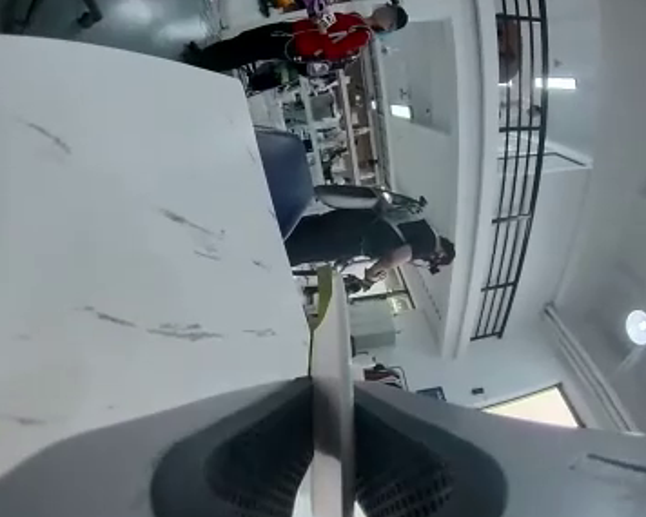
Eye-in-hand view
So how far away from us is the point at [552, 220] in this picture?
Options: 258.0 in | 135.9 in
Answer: 135.9 in
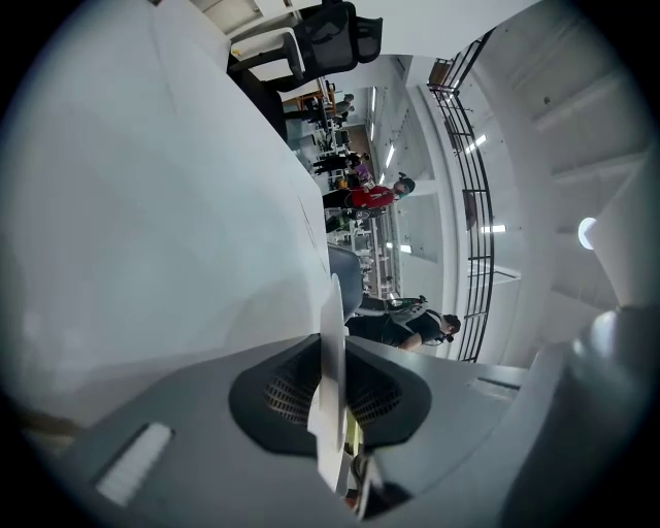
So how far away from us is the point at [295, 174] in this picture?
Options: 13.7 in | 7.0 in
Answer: 7.0 in
